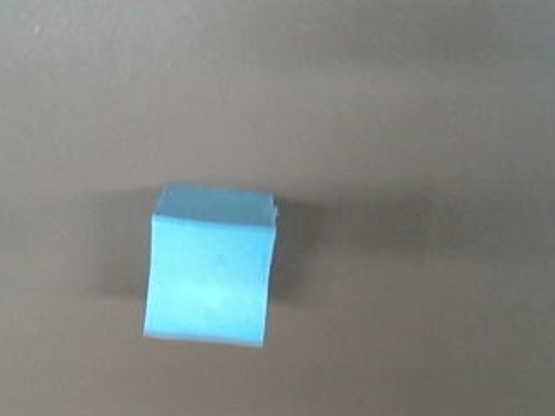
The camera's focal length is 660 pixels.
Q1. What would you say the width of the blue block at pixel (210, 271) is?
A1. 2.3 in

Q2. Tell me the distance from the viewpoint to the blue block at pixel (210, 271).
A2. 12.4 in

